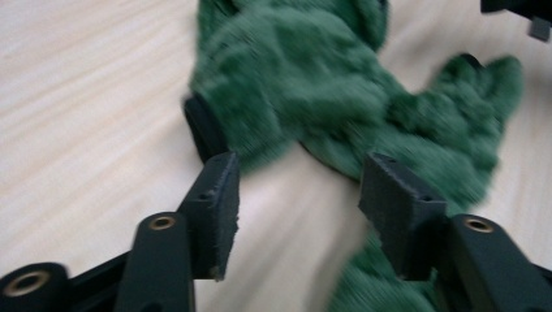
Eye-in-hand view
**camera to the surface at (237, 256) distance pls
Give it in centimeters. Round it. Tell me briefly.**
Looks like 15 cm.

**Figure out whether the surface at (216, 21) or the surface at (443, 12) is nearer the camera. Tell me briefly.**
The surface at (216, 21) is closer to the camera.

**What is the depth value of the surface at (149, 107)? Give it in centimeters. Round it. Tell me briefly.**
The depth is 20 cm.

